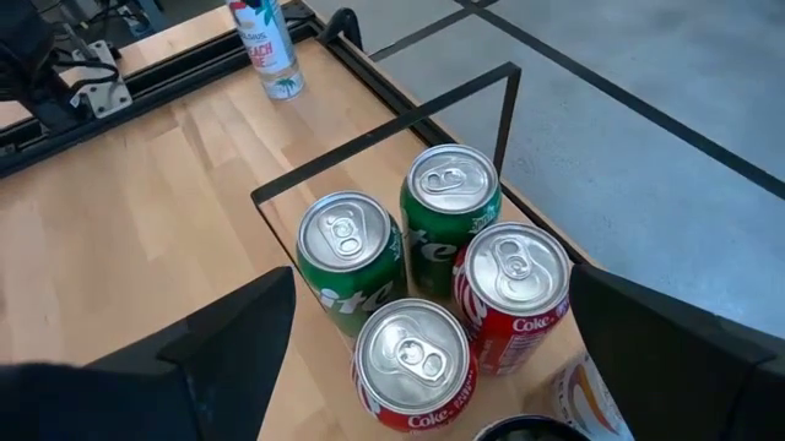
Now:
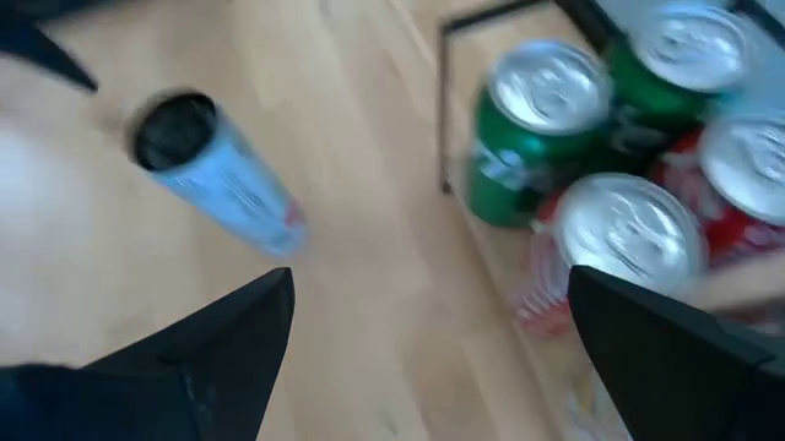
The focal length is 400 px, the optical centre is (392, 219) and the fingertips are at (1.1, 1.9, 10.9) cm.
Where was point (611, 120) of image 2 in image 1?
[417, 240]
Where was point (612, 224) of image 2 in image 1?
[402, 344]
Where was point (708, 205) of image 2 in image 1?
[479, 307]
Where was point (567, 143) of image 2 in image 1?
[370, 270]
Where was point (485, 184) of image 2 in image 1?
[332, 312]
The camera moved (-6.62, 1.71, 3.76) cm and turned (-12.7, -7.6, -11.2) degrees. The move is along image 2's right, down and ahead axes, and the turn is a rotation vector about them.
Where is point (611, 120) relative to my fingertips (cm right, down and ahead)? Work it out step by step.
In image 1: (417, 240)
Lens distortion: small
With the camera's turn undone = (417, 240) rotated by (12.7, 7.6, 11.2) degrees = (476, 161)
Disparity in x = 476 − 611 = -135 px
Pixels from centre = 476 − 392 = 84 px
Depth = (focal length × move right − pixels from centre × move ahead) / disparity = (400 × (-6.62) − 84 × 3.76) / (-135) = (-2648 − 315.84) / (-135) = -2963.84 / (-135) = 22.0 cm
Right of the camera ≈ 12.2 cm
Down from the camera ≈ -5.5 cm
Offset = (right, down, depth) − fingertips = (12.2, -5.5, 22.0) − (1.1, 1.9, 10.9) = (11.1, -7.4, 11.1) cm
Between the fingers? no
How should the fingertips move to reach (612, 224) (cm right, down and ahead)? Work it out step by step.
In image 1: (402, 344)
Lens distortion: small
With the camera's turn undone = (402, 344) rotated by (12.7, 7.6, 11.2) degrees = (439, 257)
Disparity in x = 439 − 612 = -173 px
Pixels from centre = 439 − 392 = 47 px
Depth = (focal length × move right − pixels from centre × move ahead) / disparity = (400 × (-6.62) − 47 × 3.76) / (-173) = (-2648 − 176.72) / (-173) = -2824.72 / (-173) = 16.3 cm
Right of the camera = (x − centre x) × depth / focal length = (612 − 392) × 16.3 / 400 = 9.0 cm
Down from the camera = (y − centre y) × depth / focal length = (224 − 219) × 16.3 / 400 = 0.2 cm
Offset = (right, down, depth) − fingertips = (9.0, 0.2, 16.3) − (1.1, 1.9, 10.9) = (7.9, -1.7, 5.4) cm
Between the fingers? no
